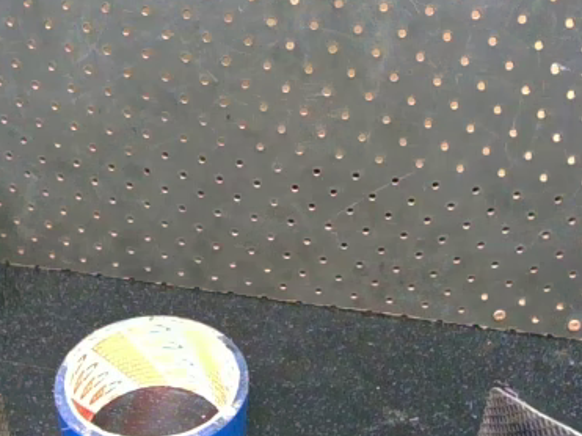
Input: With pixel x growing to the right, is the tape roll's x-coordinate larger or smaller than the gripper's in the camera image?
Output: Smaller.
Input: Suppose the planner flips the frame vertically. Which side, right or left, holds the tape roll?
Output: Left.
Input: If someone accidentally deleted half the image and the part of the pegboard seen at (432, 141) survived, which half went, right or left?
Output: Left.
Input: Where would you grab the pegboard seen at (432, 141), its left or right side, to pull it in toward the middle of the image?
Output: Left.
